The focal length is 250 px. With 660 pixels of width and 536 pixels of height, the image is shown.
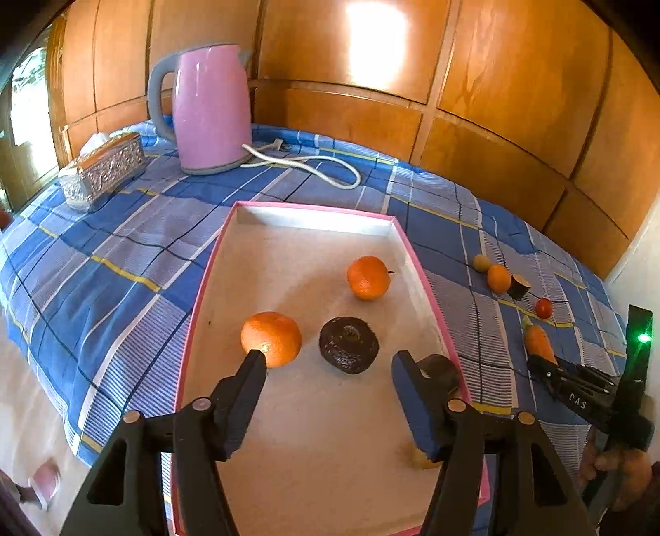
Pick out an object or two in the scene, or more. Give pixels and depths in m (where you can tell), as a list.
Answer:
- silver tissue box [104, 168]
- pink kettle [208, 109]: 0.297 m
- pink-rimmed tray [416, 264]: 0.236 m
- dark round fruit [349, 345]: 0.169 m
- white cord [328, 179]

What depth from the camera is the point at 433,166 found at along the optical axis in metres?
0.467

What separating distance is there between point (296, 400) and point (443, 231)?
31.9 centimetres

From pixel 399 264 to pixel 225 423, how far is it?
236 millimetres

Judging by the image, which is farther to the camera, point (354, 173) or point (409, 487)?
point (354, 173)

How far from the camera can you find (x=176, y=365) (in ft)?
0.531

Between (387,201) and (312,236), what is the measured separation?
0.163m

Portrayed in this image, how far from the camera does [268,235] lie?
0.267 meters

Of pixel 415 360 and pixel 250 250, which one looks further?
pixel 250 250

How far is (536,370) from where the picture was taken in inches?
7.53

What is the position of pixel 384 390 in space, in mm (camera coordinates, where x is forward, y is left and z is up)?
(172, -41, -76)

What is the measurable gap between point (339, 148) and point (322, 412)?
19.46 inches

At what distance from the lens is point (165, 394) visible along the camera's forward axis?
145 mm

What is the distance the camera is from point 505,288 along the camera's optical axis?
26.8 centimetres

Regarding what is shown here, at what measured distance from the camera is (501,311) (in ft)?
0.849

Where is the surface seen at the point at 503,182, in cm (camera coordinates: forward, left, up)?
(42.8, -39.0, 23.2)

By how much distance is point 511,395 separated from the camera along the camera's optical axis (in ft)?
0.586

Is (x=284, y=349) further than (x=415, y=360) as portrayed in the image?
No
